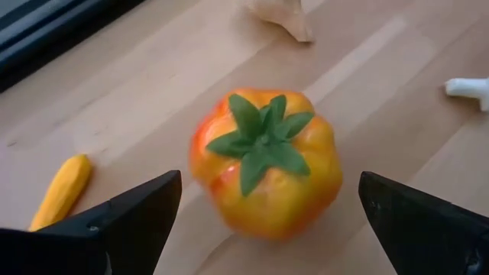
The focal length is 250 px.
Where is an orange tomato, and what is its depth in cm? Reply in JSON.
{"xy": [265, 168], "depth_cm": 10.5}
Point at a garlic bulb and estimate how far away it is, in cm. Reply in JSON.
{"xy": [280, 11], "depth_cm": 17.1}
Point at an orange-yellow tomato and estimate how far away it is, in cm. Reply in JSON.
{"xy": [270, 214], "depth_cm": 10.5}
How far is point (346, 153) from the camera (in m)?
0.169
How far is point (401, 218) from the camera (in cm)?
7.9
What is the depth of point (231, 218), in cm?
11.2
